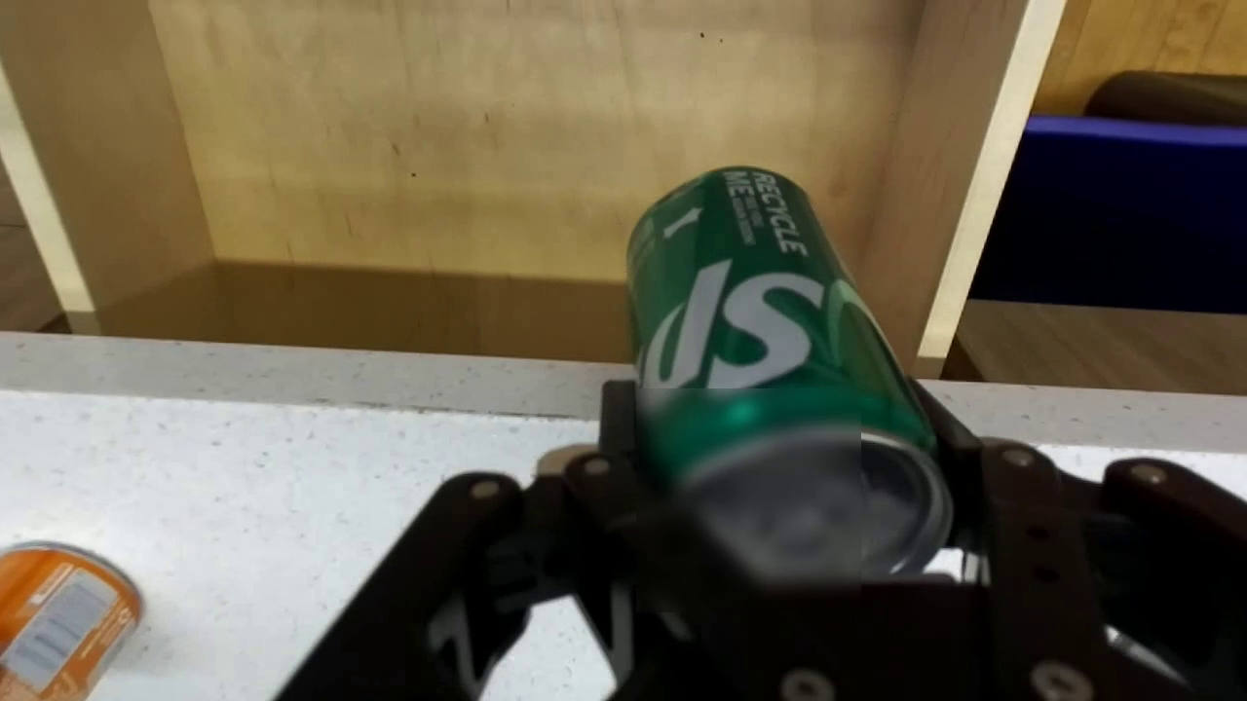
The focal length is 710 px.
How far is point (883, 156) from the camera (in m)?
0.344
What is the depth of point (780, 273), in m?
0.152
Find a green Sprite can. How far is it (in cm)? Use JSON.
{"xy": [785, 429], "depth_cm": 12.4}
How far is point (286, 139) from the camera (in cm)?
34.6
